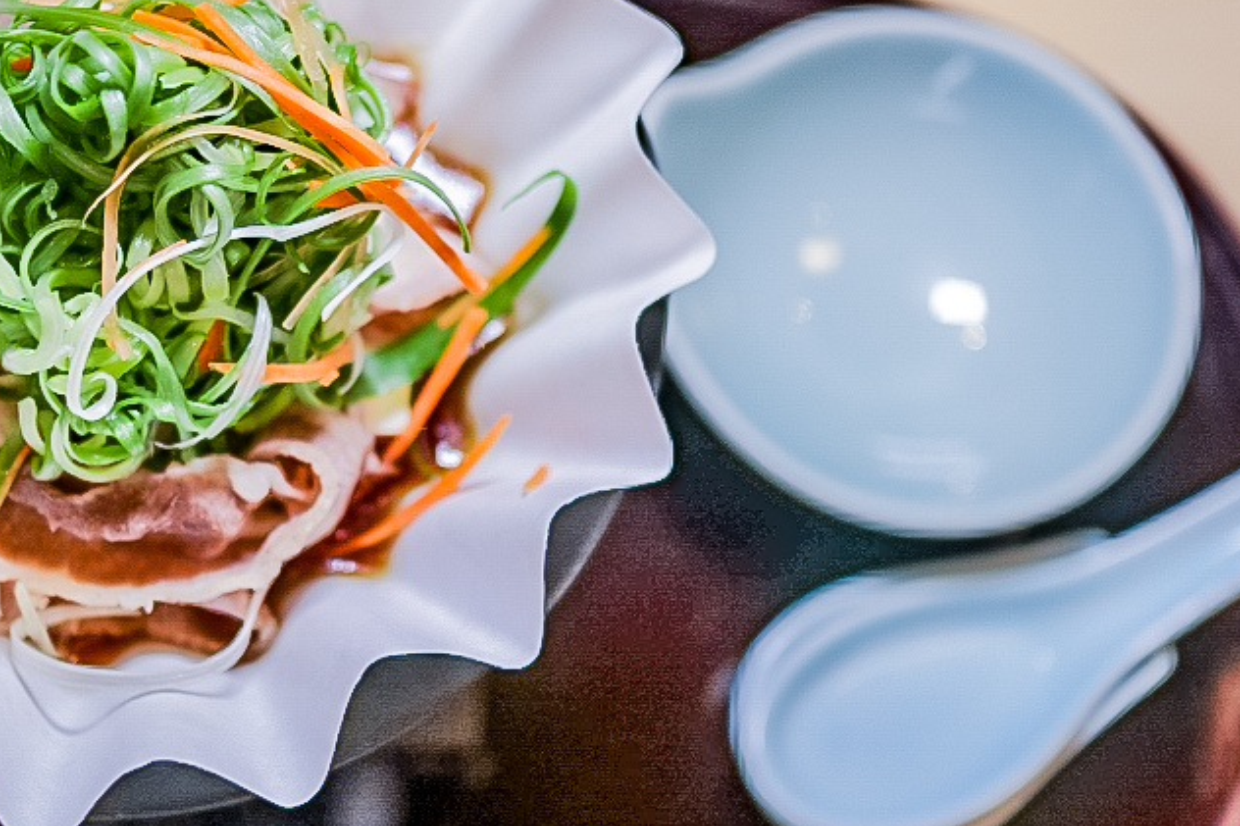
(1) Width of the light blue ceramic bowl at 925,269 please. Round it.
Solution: 11 cm.
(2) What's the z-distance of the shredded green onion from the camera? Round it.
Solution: 25 cm.
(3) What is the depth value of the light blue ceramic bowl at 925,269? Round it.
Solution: 31 cm.
